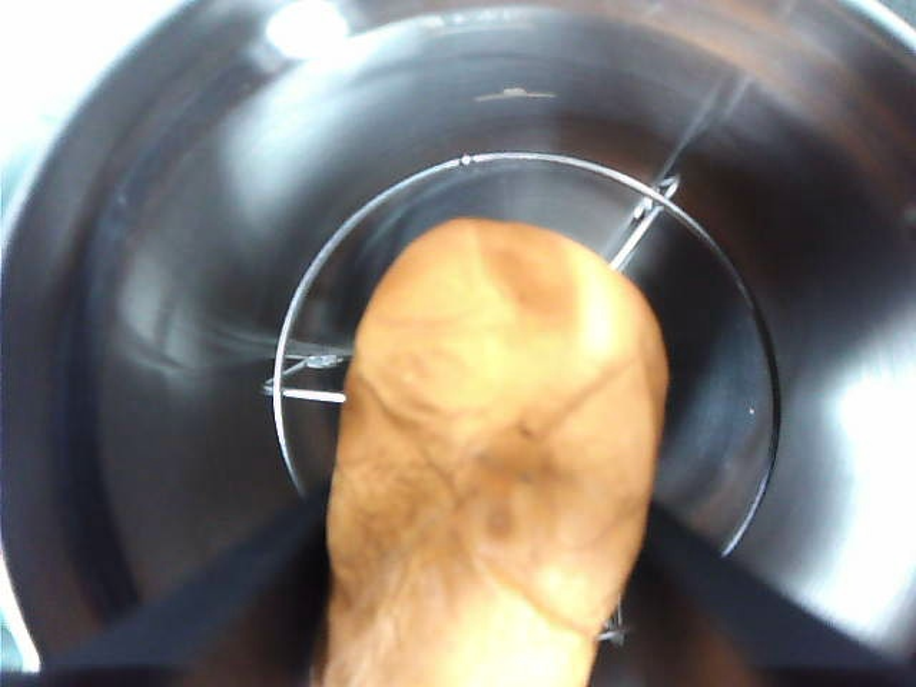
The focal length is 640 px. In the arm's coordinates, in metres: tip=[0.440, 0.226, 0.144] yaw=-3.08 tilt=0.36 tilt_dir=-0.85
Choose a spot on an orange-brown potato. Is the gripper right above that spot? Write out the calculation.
Orange-brown potato: at (503, 473)
Where the gripper would land: (474, 496)
Offset right in the image ≈ 0.010 m
Offset up in the image ≈ 0.014 m
Image right, in the arm's axes = (cos(yaw), sin(yaw)) = (cos(-3.08), sin(-3.08)) = (-0.998, -0.062)
Image up, in the arm's axes = (-sin(yaw), cos(yaw)) = (0.062, -0.998)
Move = offset right × image right + offset up × image up = 0.010 × (-0.998, -0.062) + 0.014 × (0.062, -0.998) = (-0.009, -0.015) m
Target = tip + move = (0.440, 0.226) + (-0.009, -0.015) = (0.431, 0.211) m
Length of the move = √((-0.009)² + (-0.015)²) = 0.017 m
Lined up (within 0.02 m)? 0.017 < 0.02, so yes
